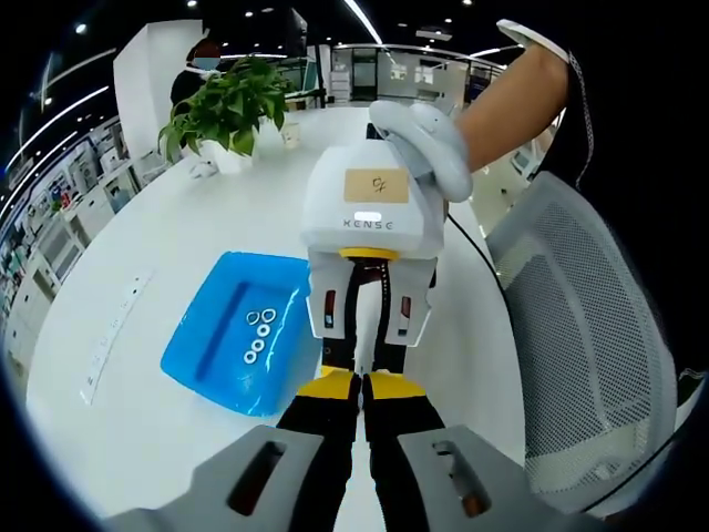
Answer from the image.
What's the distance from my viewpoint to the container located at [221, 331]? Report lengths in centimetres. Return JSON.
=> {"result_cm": 23.7}
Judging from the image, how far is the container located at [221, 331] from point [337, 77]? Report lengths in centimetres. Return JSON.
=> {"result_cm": 635.4}
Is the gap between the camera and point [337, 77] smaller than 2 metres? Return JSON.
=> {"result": false}
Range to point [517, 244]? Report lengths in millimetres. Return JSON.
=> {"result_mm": 309}
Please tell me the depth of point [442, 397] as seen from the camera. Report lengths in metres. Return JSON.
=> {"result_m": 0.192}
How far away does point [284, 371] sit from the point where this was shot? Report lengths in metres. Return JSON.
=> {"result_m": 0.204}
